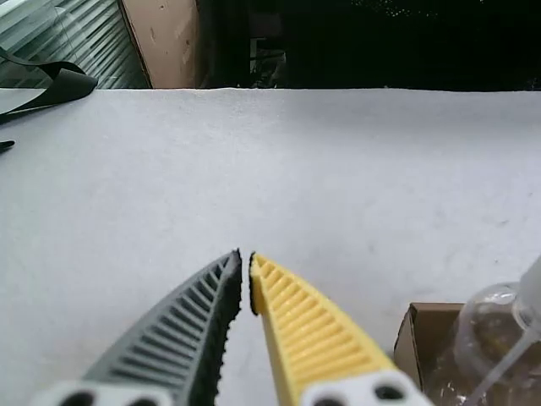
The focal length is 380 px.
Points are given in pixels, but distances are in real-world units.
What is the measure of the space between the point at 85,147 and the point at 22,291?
6.90 inches

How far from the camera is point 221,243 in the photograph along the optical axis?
11.44 inches

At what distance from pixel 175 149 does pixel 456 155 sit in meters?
0.261

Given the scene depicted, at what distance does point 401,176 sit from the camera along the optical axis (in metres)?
0.317

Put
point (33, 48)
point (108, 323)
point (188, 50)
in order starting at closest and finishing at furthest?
1. point (108, 323)
2. point (33, 48)
3. point (188, 50)

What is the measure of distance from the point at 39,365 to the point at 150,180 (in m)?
0.172

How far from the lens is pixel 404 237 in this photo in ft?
0.899

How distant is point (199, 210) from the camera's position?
1.047ft

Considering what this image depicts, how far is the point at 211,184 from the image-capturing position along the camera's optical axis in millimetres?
340

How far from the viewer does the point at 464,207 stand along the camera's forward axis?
0.935 ft

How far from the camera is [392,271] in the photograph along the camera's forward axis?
0.837ft

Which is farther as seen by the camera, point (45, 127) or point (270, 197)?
point (45, 127)

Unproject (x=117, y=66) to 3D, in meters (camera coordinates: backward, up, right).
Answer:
(-1.055, 0.382, -0.416)

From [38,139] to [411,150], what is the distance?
392 mm

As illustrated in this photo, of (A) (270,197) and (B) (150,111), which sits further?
(B) (150,111)

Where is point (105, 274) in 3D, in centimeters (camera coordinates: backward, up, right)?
(-28.3, -5.1, -12.0)

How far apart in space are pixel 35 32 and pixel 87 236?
78.8 centimetres

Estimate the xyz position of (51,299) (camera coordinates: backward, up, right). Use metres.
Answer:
(-0.272, -0.067, -0.154)

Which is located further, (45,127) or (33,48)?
(33,48)

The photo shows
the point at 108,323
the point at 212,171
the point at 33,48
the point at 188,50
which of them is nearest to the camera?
the point at 108,323

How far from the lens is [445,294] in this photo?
0.784 ft

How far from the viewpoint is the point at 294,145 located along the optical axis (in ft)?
1.197

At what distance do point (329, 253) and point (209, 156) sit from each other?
0.163 meters
